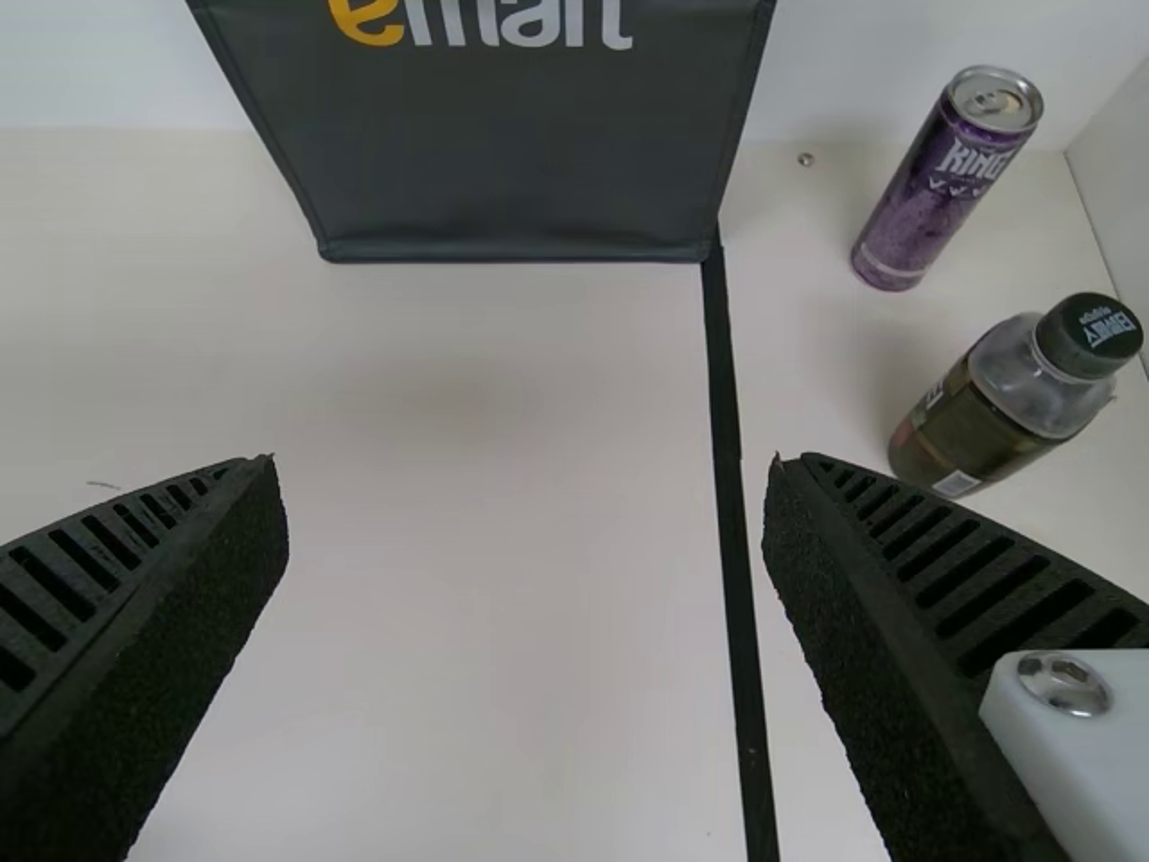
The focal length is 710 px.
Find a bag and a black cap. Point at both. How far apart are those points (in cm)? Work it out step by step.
Bag: at (437, 130), depth ≈ 42.0 cm
Black cap: at (1090, 333), depth ≈ 32.2 cm
Gap in the image plane ≈ 34.8 cm
Depth gap = 42.0 - 32.2 = 9.8 cm
Straight-line distance = sqrt(gap in the image plane^2 + depth gap^2) = sqrt(34.8^2 + 9.8^2) = 36.2 cm
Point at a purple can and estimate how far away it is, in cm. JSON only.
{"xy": [988, 112], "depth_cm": 40.1}
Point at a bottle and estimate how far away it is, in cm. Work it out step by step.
Pixel: (1031, 385)
Opposite edges: (969, 349), (1062, 442)
Size in pixels = sqrt((1062 - 969)^2 + (442 - 349)^2) = 132 px
Real size ≈ 6.4 cm
Depth = focal length * real size / size in pixels = 710 * 6.4 / 132 = 34.4 cm
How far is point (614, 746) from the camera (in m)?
0.39
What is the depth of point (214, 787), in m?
0.38
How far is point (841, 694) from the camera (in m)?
0.09
